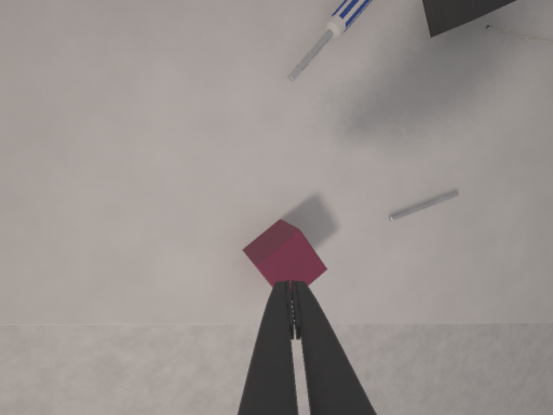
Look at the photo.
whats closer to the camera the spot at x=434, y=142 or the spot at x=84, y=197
the spot at x=84, y=197

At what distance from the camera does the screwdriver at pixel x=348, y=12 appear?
25.8 centimetres

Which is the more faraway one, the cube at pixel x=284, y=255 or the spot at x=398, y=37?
the spot at x=398, y=37

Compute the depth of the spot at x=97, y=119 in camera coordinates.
22.2 centimetres

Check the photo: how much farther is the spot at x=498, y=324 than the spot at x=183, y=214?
126.2 centimetres

